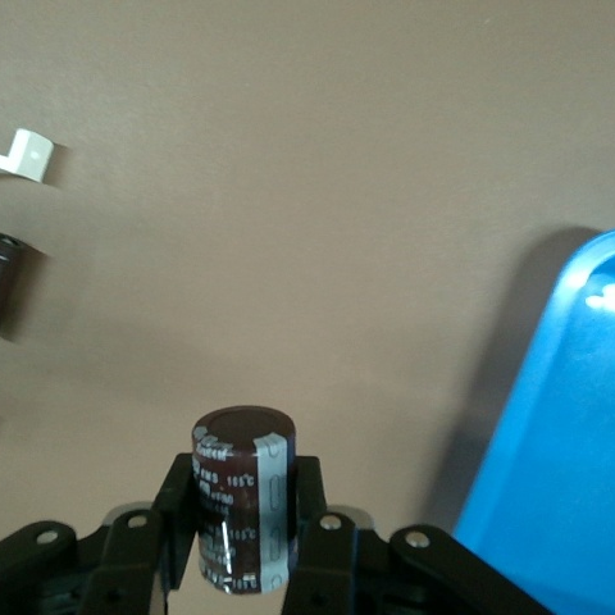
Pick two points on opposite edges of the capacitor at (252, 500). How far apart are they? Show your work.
Actual span ≈ 2.5 cm
Edges: (199, 500), (291, 500)
Apparent span = 291 − 199 = 92 px
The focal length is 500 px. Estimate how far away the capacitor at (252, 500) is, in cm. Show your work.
Depth = focal length × actual span / apparent span = 500 × 2.5 / 92 = 13.6 cm
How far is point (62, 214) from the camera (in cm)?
30.0
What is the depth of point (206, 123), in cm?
28.6
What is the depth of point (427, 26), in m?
0.270
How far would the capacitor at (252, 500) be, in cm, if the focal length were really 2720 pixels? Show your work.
Depth = focal length × actual span / apparent span = 2720 × 2.5 / 92 = 73.9 cm
